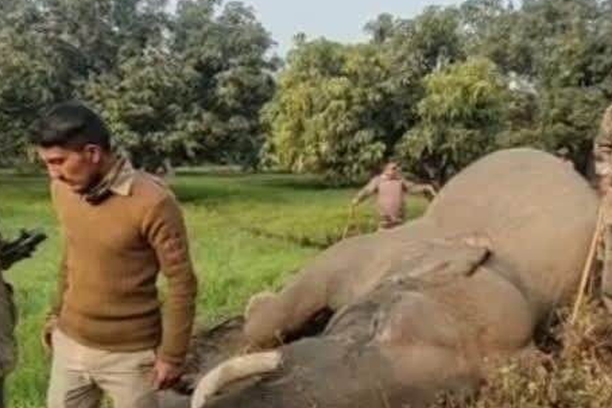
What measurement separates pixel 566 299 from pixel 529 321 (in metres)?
1.21

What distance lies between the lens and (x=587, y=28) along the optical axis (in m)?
28.9

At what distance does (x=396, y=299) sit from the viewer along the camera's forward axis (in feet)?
14.7

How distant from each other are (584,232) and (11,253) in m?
3.95

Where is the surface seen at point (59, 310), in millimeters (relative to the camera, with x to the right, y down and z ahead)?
(-920, 399, 3302)

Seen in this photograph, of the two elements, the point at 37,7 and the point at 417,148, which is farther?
the point at 37,7

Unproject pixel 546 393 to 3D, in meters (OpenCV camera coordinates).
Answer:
(1.09, 0.86, 3.94)

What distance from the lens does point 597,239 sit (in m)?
5.94

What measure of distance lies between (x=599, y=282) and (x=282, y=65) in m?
20.2

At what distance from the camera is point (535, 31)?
3142 centimetres

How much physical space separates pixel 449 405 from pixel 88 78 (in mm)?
22635

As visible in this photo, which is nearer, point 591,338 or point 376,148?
point 591,338

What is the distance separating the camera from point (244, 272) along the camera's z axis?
10041 mm

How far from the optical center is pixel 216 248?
1376 centimetres

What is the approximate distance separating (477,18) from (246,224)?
1913 centimetres

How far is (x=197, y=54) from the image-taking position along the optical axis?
2565cm

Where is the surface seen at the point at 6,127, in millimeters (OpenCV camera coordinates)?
(-7993, -2035, 23873)

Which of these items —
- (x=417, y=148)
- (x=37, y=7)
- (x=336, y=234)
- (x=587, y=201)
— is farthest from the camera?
(x=37, y=7)

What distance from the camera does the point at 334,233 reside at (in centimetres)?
1637

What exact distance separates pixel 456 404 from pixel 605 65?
996 inches

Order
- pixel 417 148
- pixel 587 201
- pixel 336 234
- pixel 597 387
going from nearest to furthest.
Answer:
pixel 597 387 < pixel 587 201 < pixel 336 234 < pixel 417 148

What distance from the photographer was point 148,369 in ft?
10.2

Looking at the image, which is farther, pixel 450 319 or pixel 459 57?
pixel 459 57
